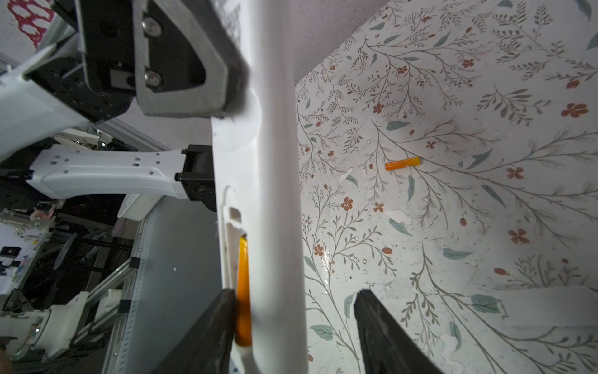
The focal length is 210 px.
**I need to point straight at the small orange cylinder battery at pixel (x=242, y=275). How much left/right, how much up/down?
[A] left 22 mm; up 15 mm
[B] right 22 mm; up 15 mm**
A

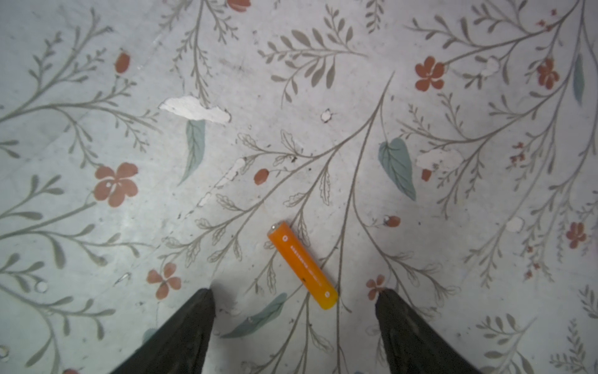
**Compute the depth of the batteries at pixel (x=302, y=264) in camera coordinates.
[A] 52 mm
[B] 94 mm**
B

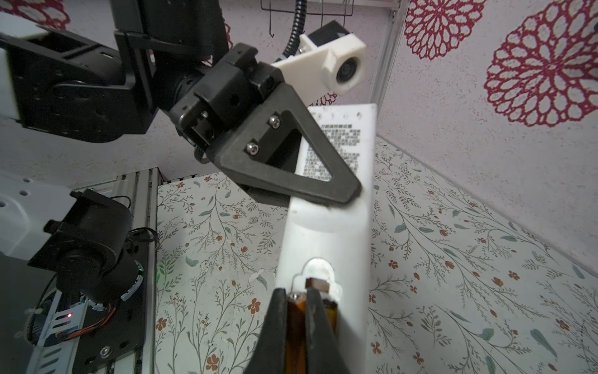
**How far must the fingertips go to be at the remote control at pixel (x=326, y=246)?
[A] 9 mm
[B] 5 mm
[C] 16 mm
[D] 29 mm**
D

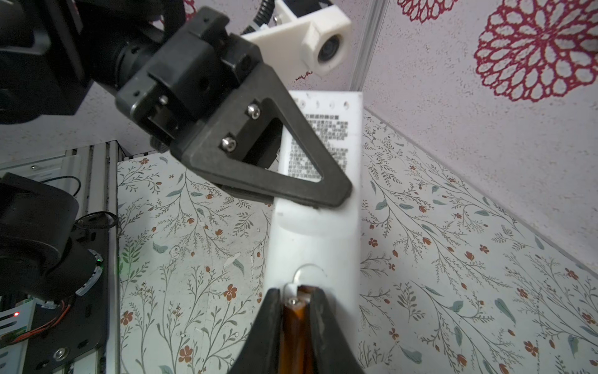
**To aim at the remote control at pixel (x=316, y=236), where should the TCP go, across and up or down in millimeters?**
Right 12 mm; up 16 mm.

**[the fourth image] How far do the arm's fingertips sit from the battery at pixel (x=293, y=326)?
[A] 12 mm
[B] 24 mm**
A

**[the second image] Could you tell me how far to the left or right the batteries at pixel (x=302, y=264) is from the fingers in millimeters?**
Right 4 mm.

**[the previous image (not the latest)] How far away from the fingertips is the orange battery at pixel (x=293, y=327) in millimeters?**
10 mm.

